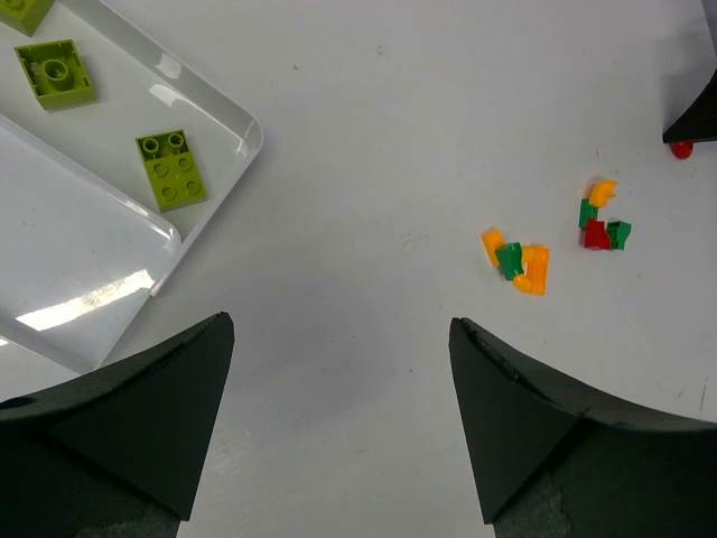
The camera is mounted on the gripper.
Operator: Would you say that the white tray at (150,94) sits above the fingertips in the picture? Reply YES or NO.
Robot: YES.
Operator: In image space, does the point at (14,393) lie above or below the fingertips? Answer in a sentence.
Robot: In the image, the point at (14,393) is below the fingertips.
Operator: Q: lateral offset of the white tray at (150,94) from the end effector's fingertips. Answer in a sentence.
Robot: It's 14.1 centimeters left.
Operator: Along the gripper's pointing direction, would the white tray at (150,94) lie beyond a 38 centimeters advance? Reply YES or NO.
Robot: NO
